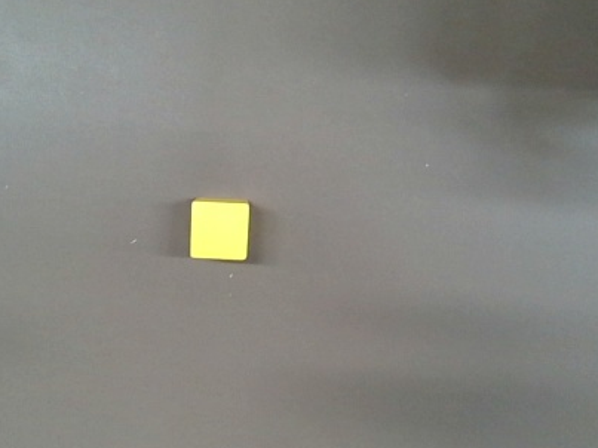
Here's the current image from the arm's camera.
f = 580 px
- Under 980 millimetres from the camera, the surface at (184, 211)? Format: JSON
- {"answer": true}
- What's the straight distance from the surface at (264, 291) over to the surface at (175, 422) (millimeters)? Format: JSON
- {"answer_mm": 166}
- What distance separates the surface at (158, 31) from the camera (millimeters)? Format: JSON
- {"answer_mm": 524}
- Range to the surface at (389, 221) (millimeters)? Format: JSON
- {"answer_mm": 563}
